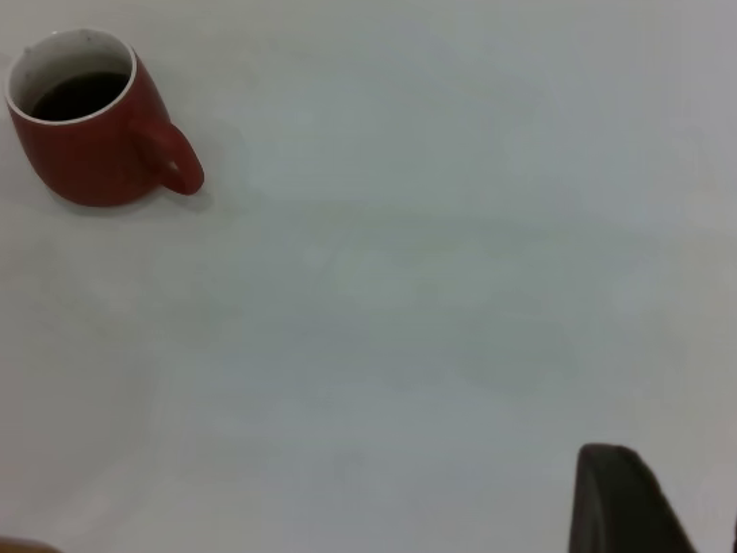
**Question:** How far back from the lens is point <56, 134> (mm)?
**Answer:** It's 503 millimetres away.

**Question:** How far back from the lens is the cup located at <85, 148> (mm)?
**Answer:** It's 514 millimetres away.

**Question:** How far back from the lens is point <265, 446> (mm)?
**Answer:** It's 499 millimetres away.

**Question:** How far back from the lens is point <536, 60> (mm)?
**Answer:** It's 652 millimetres away.

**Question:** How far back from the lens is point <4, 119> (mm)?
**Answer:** It's 613 millimetres away.

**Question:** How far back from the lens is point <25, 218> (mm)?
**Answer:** It's 573 millimetres away.

